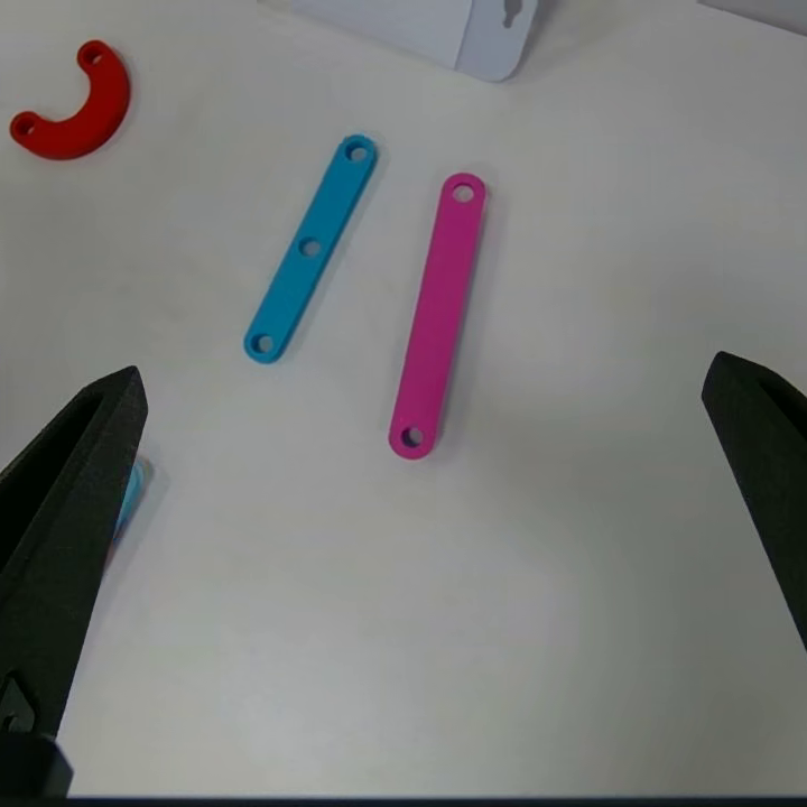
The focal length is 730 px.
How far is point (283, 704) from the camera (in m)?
0.312
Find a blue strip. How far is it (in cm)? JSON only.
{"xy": [351, 166], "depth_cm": 34.6}
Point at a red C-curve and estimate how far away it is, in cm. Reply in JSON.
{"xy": [67, 138], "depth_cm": 37.2}
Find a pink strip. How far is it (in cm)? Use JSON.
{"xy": [461, 197], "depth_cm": 33.7}
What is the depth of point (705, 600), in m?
0.297
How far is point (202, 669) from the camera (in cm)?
31.9
